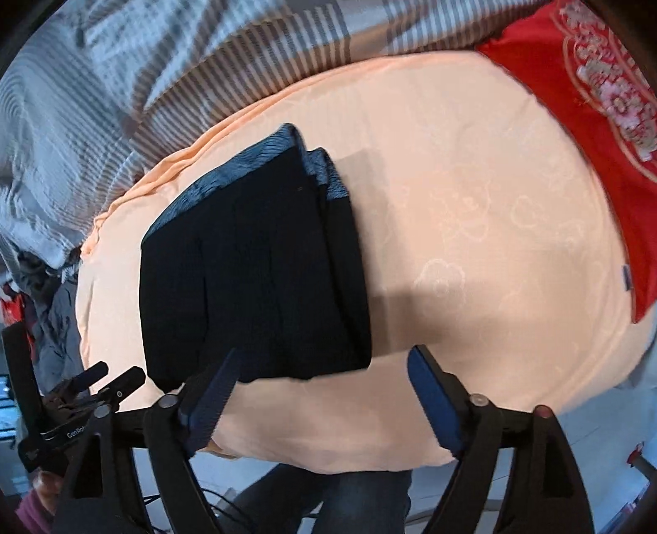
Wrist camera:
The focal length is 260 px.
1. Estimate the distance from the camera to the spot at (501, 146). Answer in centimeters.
19.4
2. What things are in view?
Folded dark garment, peach cover, red patterned fabric, striped grey cloth, black grippers, person's legs
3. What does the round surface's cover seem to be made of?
It seems to be made of soft fabric.
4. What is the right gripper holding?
Nothing
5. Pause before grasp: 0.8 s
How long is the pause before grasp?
0.8 s
